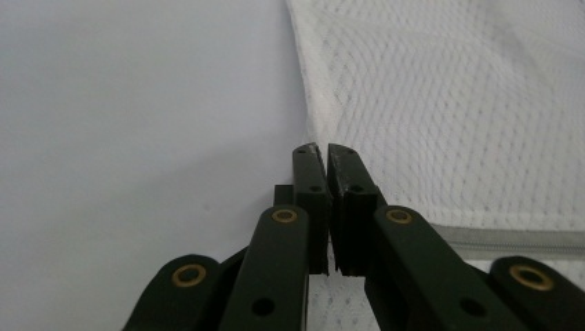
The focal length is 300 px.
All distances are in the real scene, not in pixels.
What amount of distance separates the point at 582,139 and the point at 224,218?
0.744 feet

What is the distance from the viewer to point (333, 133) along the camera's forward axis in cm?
13.7

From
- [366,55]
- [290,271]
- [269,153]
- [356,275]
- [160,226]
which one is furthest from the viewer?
[366,55]

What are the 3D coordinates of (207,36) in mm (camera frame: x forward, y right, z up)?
(137, -39, 59)

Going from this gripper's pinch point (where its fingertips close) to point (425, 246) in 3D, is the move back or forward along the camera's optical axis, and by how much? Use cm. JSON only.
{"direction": "back", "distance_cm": 5.0}

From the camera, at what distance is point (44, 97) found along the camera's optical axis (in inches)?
4.35

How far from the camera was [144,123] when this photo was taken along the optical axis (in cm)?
11.8

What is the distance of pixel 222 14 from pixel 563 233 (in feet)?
0.696

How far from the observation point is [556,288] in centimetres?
5.3

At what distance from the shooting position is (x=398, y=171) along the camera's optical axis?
146mm

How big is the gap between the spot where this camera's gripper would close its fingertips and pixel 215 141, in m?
0.045

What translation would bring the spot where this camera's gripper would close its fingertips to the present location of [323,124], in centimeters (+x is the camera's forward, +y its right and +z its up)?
(2.4, 0.4, 2.0)

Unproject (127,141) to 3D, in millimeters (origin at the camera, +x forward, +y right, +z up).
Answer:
(114, -63, 9)

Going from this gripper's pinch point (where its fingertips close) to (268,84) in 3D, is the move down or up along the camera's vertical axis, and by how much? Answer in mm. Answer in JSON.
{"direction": "up", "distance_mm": 40}

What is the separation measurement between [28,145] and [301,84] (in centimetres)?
10.8

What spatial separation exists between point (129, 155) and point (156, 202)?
21mm

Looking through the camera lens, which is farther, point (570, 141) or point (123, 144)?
point (570, 141)

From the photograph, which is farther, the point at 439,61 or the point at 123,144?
the point at 439,61

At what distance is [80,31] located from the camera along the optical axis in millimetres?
121

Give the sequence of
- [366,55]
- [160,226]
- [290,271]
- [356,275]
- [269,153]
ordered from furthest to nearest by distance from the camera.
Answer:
[366,55], [269,153], [160,226], [356,275], [290,271]

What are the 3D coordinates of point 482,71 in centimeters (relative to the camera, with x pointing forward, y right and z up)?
(19.1, 12.2, 6.1)

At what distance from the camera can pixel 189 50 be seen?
13.2cm

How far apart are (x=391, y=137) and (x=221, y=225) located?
0.312 ft

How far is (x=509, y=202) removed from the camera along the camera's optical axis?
16.2 cm

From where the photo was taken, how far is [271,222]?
71 millimetres

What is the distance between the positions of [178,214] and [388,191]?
0.091 m
